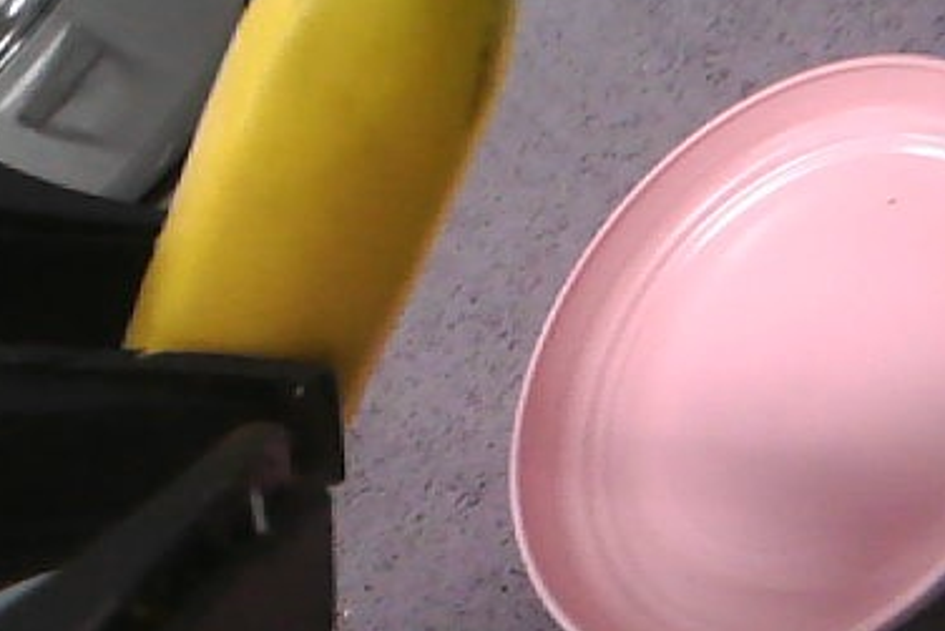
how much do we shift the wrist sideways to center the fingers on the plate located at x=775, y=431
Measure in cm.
3.0 cm to the right
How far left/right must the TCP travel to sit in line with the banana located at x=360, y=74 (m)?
0.043 m to the left
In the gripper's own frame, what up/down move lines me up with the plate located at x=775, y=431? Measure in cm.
13.0 cm down
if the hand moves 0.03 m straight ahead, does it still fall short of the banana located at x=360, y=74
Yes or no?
yes
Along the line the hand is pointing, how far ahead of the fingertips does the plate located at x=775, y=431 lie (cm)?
approximately 21.5 cm
